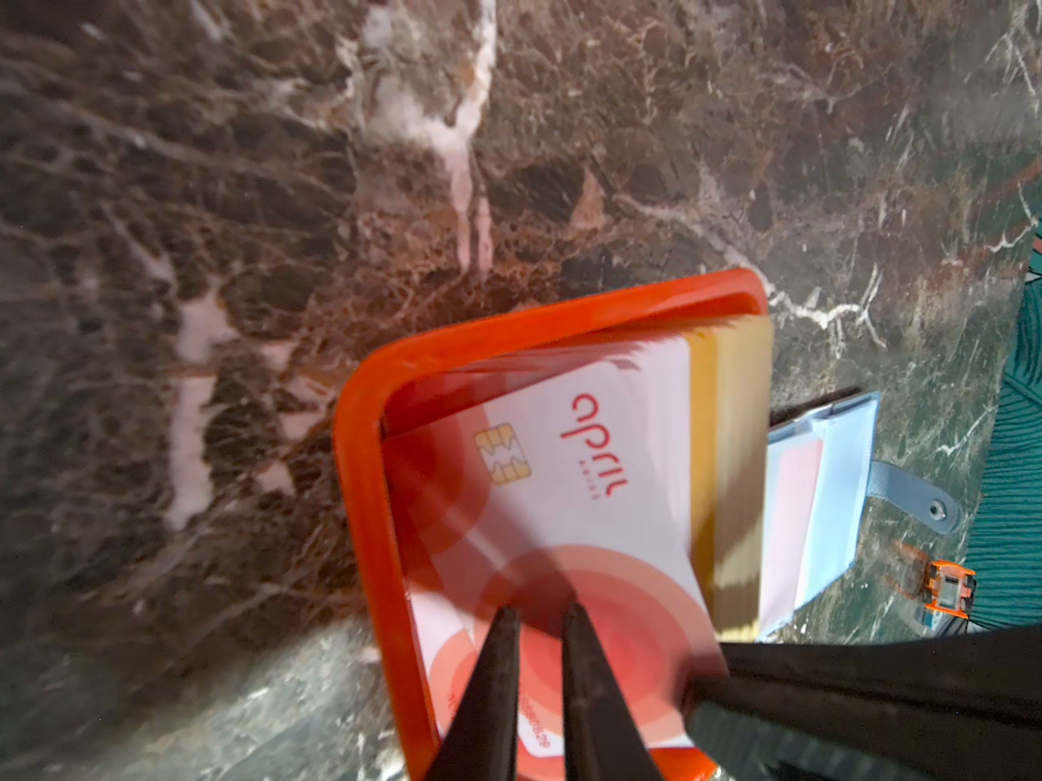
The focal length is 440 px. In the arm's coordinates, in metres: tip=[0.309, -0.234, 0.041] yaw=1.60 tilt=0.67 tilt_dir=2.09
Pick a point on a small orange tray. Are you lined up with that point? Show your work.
Small orange tray: at (412, 708)
Going straight down, the gripper lands at: (532, 631)
Error right in the picture ≈ -0.023 m
Error up in the picture ≈ -0.012 m
Picture right, in the arm's axes = (cos(yaw), sin(yaw)) = (cos(1.60), sin(1.60)) = (-0.029, 1.000)
Picture up, in the arm's axes = (-sin(yaw), cos(yaw)) = (-1.000, -0.029)
Move = error right × picture right + error up × picture up = -0.023 × (-0.029, 1.000) + (-0.012) × (-1.000, -0.029) = (0.013, -0.023) m
New position = tip + move = (0.309, -0.234) + (0.013, -0.023) = (0.322, -0.257) m
Length of the move = √(0.013² + (-0.023)²) = 0.026 m
Lined up (within 0.02 m)? 0.026 ≥ 0.02, so no
